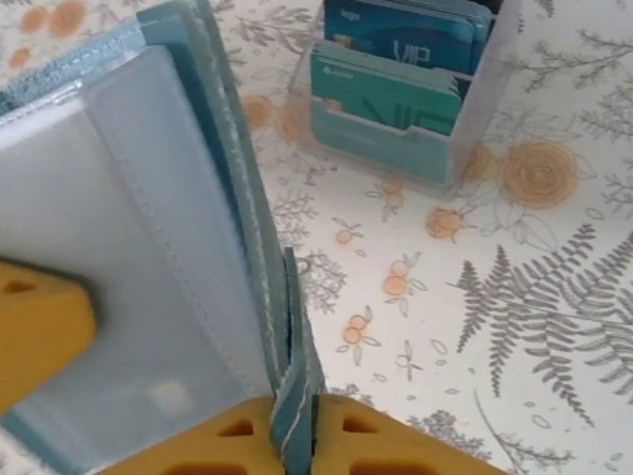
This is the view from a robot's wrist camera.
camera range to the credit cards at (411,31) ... 30.6cm
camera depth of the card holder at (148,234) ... 12.3cm
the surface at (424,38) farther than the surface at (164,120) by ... 19.2cm
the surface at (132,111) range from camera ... 11.0cm
